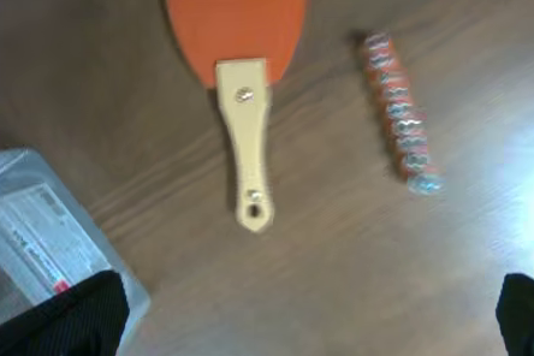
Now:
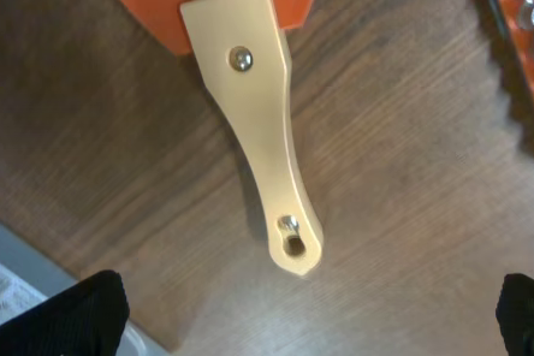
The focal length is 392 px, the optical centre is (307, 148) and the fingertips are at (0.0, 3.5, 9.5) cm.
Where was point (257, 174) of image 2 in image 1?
[240, 163]
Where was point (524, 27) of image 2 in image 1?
[384, 99]
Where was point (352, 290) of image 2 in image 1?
[286, 254]
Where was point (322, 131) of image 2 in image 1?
[280, 143]
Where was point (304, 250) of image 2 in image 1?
[260, 213]
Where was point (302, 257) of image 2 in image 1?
[257, 218]
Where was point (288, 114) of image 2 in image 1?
[264, 130]
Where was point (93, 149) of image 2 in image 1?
[137, 139]
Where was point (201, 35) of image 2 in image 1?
[224, 79]
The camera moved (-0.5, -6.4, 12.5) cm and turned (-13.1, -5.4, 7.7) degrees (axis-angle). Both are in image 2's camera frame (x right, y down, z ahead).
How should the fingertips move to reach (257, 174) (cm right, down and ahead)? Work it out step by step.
Same point in image 1: (240, 163)
Lens distortion: small
Without the rotation = (240, 163) rotated by (13.1, 5.4, -7.7) degrees = (273, 79)
Disparity in y = 79 - 174 = -95 px
Pixels from centre = 79 - 148 = -69 px
Depth = (focal length * move down - pixels from centre * move ahead) / disparity = (392 * (-6.4) - (-69) * 12.5) / (-95) = (-2508.8 - (-862.5)) / (-95) = -1646.3 / (-95) = 17.3 cm
Right of the camera = (x - centre x) * depth / focal length = (257 - 307) * 17.3 / 392 = -2.2 cm
Down from the camera = (y - centre y) * depth / focal length = (174 - 148) * 17.3 / 392 = 1.1 cm
From the fingertips = (right, down, depth) - fingertips = (-2.2, 1.1, 17.3) - (0.0, 3.5, 9.5) = (-2.2, -2.4, 7.8) cm
Between the fingers? no
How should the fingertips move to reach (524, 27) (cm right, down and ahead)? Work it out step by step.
Same point in image 1: (384, 99)
Lens distortion: small
Without the rotation = (384, 99) rotated by (13.1, 5.4, -7.7) degrees = (415, -12)
Disparity in x = 415 - 524 = -109 px
Pixels from centre = 415 - 307 = 108 px
Depth = (focal length * move right - pixels from centre * move ahead) / disparity = (392 * (-0.5) - 108 * 12.5) / (-109) = (-196 - 1350) / (-109) = -1546 / (-109) = 14.2 cm
Right of the camera = (x - centre x) * depth / focal length = (524 - 307) * 14.2 / 392 = 7.9 cm
Down from the camera = (y - centre y) * depth / focal length = (27 - 148) * 14.2 / 392 = -4.4 cm
From the fingertips = (right, down, depth) - fingertips = (7.9, -4.4, 14.2) - (0.0, 3.5, 9.5) = (7.9, -7.9, 4.7) cm
Between the fingers? no
